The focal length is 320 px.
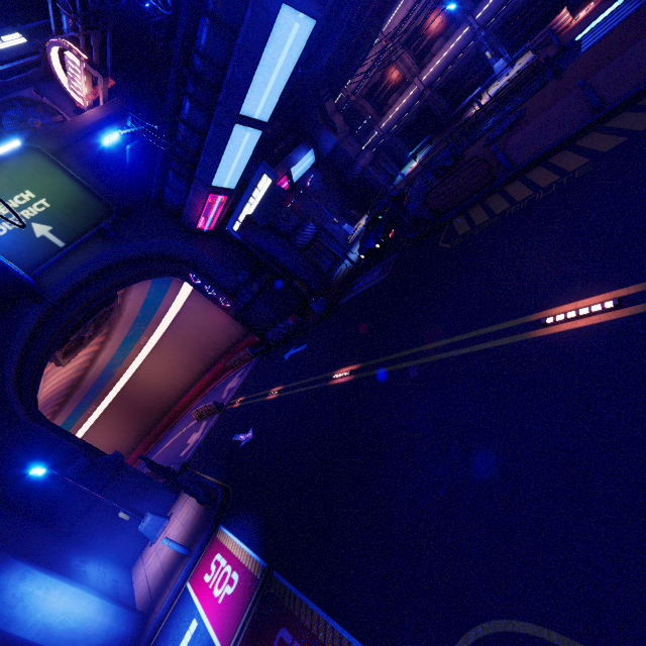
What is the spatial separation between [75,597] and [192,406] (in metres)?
29.1

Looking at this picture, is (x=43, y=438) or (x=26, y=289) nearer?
(x=26, y=289)

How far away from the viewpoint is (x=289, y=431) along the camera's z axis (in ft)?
40.3

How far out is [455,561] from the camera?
4.71 meters

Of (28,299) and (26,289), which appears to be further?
(28,299)

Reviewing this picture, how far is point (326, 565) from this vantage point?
654cm

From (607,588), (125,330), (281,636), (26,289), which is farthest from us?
(125,330)

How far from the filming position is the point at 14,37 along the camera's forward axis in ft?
66.9

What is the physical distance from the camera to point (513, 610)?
3863 millimetres

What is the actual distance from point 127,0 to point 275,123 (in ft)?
43.3

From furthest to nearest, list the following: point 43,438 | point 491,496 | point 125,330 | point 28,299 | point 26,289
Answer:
point 125,330 → point 28,299 → point 43,438 → point 26,289 → point 491,496

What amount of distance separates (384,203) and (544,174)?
986 centimetres

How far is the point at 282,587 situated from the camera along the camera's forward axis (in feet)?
23.3

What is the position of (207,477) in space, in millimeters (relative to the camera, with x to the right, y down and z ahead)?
(-5809, 7787, 16234)

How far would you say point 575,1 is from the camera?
67.5 ft

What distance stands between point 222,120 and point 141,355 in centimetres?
3199

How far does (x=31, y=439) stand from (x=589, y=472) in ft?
67.9

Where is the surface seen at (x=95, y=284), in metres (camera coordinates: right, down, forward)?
(-14.51, -2.48, 20.59)

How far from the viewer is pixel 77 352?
25312 millimetres

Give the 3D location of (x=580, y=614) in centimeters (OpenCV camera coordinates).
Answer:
(273, 309, 342)

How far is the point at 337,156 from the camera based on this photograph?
103ft

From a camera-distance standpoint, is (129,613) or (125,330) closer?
(129,613)

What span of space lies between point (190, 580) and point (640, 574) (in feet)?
39.4
